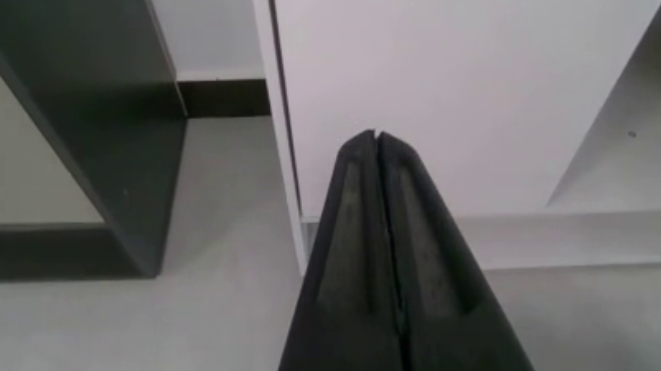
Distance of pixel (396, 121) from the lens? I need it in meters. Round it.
0.40m
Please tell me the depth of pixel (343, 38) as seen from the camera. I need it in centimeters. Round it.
33cm
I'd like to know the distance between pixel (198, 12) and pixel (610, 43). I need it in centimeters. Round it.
44cm
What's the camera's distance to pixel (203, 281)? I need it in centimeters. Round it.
61cm
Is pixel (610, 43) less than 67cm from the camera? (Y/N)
Y
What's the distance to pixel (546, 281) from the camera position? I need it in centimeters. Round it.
60cm
